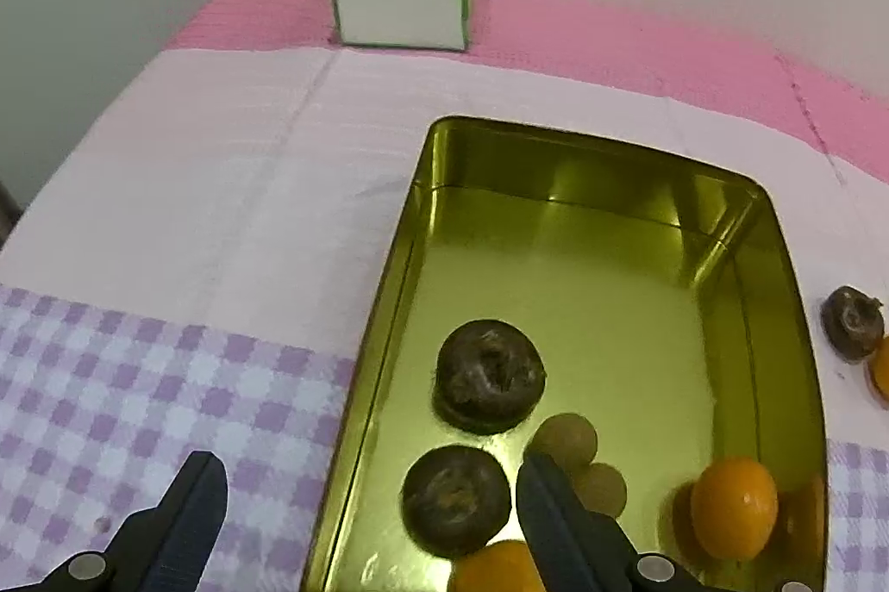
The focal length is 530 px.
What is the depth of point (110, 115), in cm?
34.1
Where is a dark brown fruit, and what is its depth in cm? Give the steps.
Pixel: (488, 382)
Opposite edges: (486, 433), (494, 320)
Size in the image = sqrt((494 - 486)^2 + (433 - 320)^2) = 113 px
Physical size: about 4.3 cm
Depth = focal length * physical size / size in the image = 530 * 4.3 / 113 = 20.2 cm
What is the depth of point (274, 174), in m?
0.28
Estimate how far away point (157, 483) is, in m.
0.20
